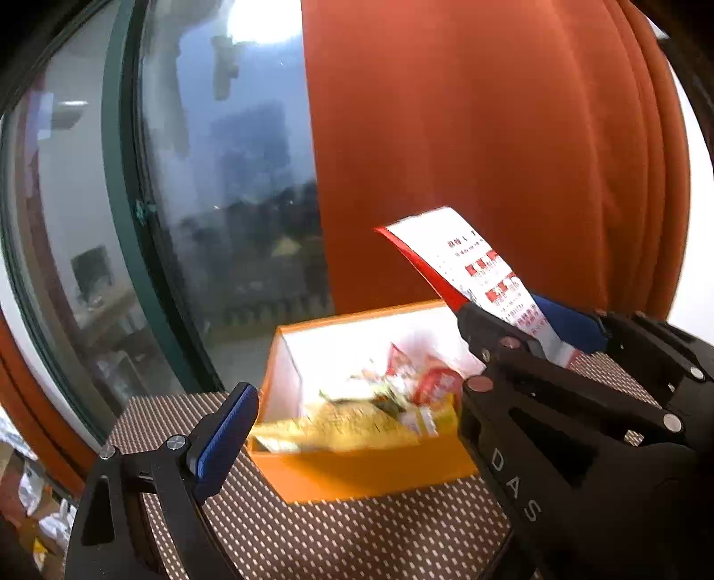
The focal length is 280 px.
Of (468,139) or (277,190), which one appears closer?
(468,139)

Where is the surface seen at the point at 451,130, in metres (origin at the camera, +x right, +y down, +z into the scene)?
(0.150, -0.281, 0.366)

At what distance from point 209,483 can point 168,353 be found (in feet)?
2.19

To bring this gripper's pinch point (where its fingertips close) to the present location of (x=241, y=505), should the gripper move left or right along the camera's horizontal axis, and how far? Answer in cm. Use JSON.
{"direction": "left", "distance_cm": 14.4}

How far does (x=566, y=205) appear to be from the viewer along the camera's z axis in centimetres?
42.1

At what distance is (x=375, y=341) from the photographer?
1.396 feet

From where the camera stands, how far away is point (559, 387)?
0.07m

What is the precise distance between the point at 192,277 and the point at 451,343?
0.59 m

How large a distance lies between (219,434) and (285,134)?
1.821 ft

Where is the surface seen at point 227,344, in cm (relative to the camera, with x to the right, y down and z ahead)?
(-35.3, 11.0, 66.8)

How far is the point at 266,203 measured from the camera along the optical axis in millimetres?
529

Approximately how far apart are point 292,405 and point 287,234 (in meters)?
0.36

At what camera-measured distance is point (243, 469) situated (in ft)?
0.96

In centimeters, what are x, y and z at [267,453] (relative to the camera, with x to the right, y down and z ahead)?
(-8.0, 13.1, 20.4)

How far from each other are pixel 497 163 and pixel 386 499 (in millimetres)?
527

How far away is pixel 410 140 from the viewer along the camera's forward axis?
37.3cm

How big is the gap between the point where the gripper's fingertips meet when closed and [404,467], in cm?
16.3

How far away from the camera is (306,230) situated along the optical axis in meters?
0.56

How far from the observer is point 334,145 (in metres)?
0.38

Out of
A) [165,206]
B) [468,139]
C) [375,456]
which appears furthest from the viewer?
[165,206]

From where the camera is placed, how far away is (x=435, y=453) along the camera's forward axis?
0.22m

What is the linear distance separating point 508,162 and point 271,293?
0.57 m

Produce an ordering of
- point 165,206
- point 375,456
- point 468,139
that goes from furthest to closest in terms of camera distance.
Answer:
point 165,206 > point 468,139 > point 375,456

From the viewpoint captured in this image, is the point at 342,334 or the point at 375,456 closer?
the point at 375,456

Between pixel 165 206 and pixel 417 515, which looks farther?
pixel 165 206

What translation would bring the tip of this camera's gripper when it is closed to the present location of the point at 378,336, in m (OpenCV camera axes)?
(0.029, 0.017, 0.292)

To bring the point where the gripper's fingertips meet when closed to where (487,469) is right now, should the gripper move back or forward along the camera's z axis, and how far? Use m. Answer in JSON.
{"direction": "back", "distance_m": 0.066}
